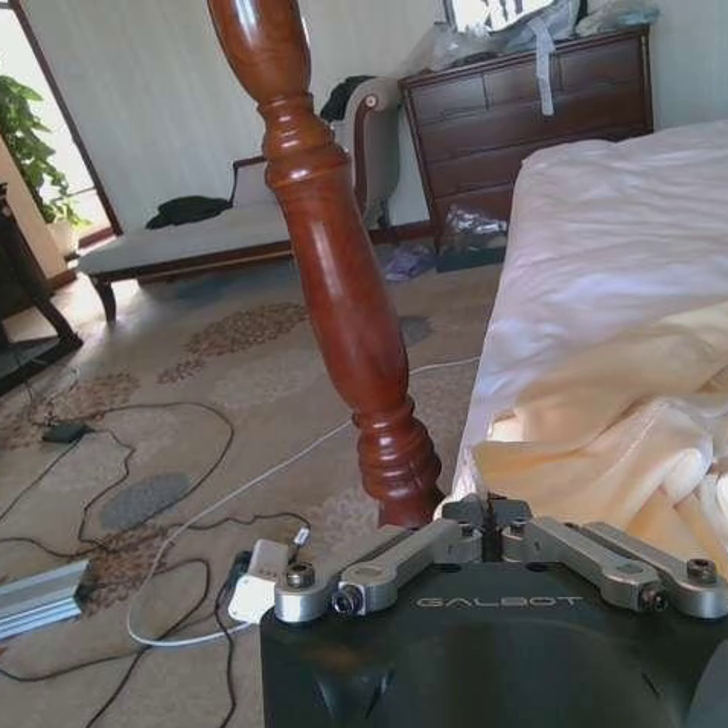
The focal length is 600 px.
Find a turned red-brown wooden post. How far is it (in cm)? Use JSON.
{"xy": [261, 31], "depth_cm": 53.0}
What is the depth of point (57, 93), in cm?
359.8
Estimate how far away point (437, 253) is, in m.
3.076
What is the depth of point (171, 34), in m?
3.371
